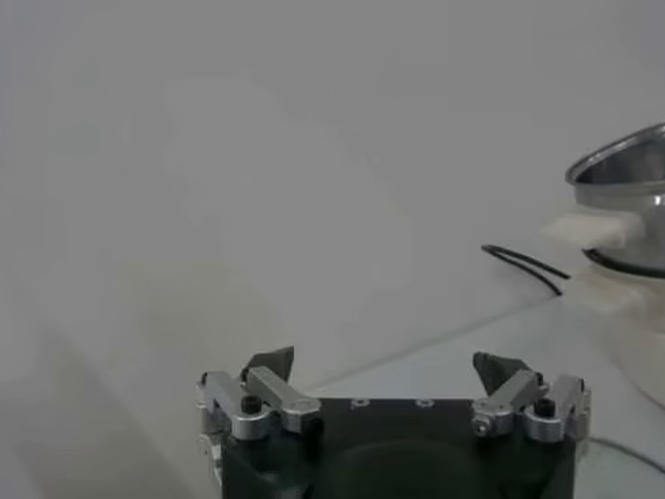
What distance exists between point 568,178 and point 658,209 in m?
0.109

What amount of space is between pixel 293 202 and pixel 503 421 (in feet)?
1.619

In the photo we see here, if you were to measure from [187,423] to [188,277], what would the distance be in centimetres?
22.2

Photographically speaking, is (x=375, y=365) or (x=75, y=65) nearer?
(x=75, y=65)

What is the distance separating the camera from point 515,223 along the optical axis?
0.639m

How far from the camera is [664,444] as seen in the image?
1.153 feet

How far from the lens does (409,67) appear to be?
1.916ft

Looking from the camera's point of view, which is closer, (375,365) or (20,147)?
(20,147)

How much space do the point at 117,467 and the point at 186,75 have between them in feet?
1.831

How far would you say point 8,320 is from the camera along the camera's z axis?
602 millimetres

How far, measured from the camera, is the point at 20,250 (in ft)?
1.926

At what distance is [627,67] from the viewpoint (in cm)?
59.2

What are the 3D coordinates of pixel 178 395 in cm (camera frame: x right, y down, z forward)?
(-22.1, 21.0, 65.3)

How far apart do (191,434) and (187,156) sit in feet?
1.310

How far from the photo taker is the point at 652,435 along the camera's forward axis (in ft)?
1.196

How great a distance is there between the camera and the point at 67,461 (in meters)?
0.652

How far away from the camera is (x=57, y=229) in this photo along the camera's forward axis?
0.587 m

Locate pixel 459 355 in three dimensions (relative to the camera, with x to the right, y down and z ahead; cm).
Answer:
(18.5, 15.4, 63.6)

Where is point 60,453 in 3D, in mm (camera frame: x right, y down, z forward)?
(-386, 289, 649)

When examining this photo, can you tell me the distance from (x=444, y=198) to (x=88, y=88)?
18.70 inches

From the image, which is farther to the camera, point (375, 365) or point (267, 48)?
point (375, 365)
